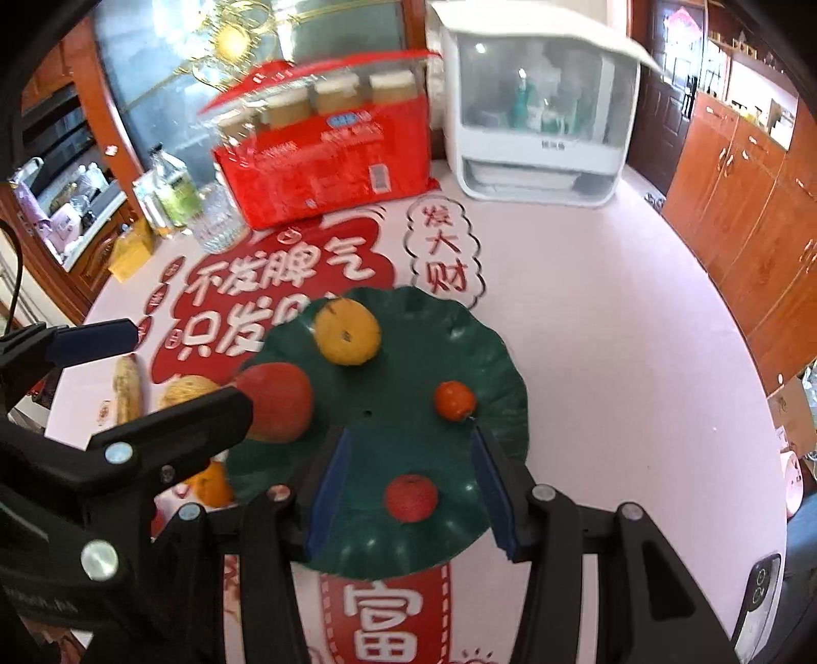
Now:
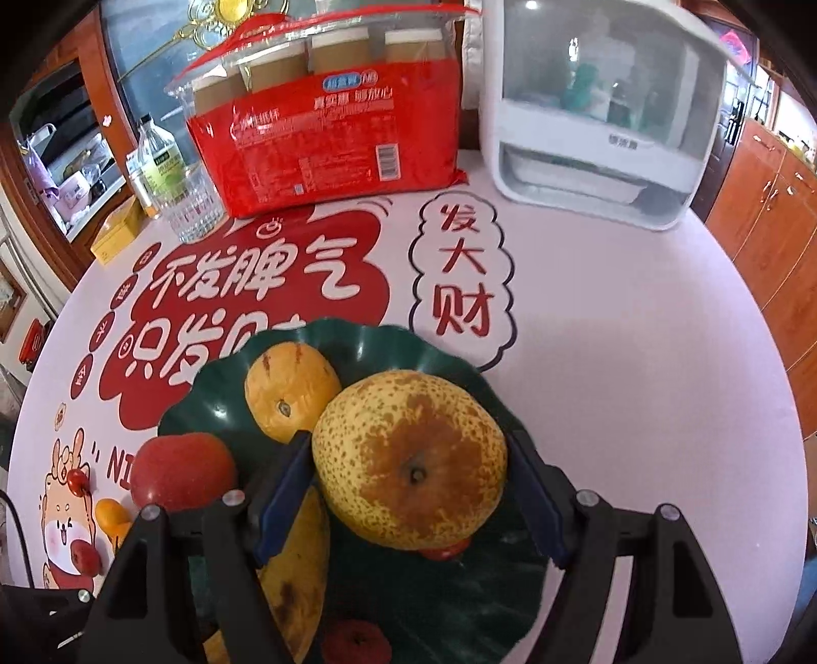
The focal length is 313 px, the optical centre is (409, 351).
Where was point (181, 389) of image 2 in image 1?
[243, 356]
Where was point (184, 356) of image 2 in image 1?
[239, 334]
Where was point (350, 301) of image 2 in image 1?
[368, 279]
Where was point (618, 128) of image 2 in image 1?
[549, 135]
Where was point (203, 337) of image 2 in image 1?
[255, 318]
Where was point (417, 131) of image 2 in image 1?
[400, 154]
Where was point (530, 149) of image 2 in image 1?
[485, 160]
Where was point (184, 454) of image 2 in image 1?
[281, 371]
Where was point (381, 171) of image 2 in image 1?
[375, 186]
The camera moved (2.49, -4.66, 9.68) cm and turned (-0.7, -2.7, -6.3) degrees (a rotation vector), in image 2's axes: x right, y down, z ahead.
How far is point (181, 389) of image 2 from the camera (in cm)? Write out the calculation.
Same point in image 1: (243, 356)
Lens distortion: too large to triangulate
Depth by eye ≈ 20.1 cm
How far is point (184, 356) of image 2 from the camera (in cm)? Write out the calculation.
Same point in image 1: (239, 334)
Lens distortion: too large to triangulate
Depth by eye ≈ 21.8 cm
